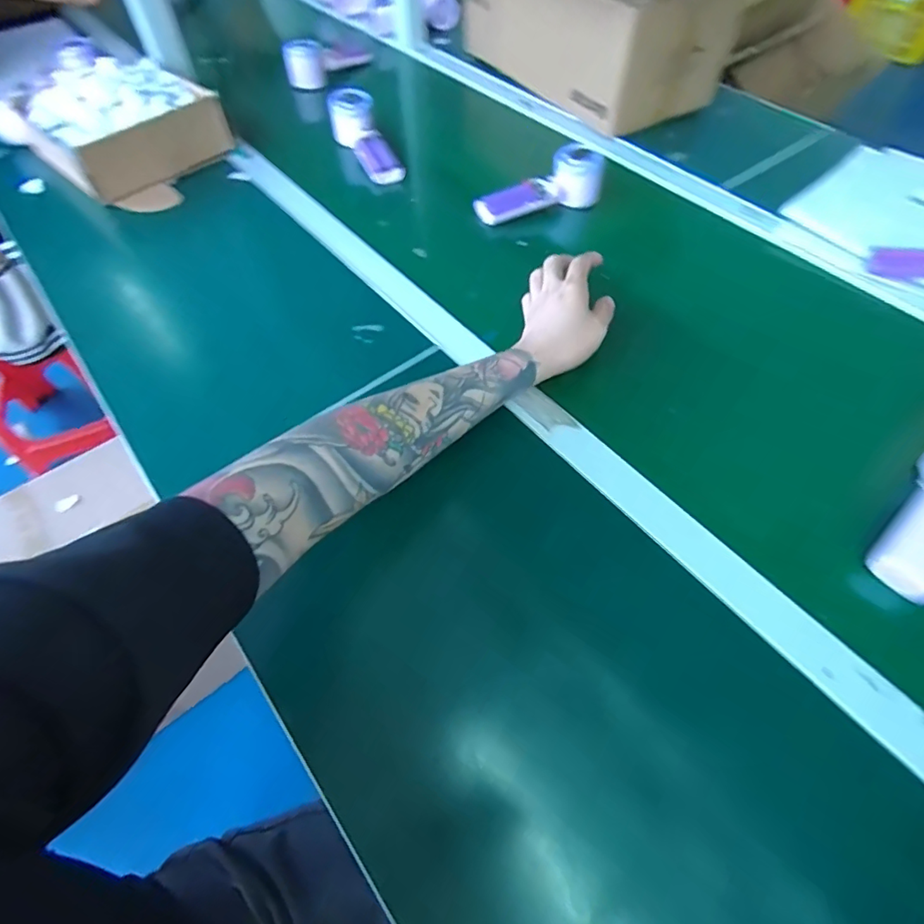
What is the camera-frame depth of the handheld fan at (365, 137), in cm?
73.6
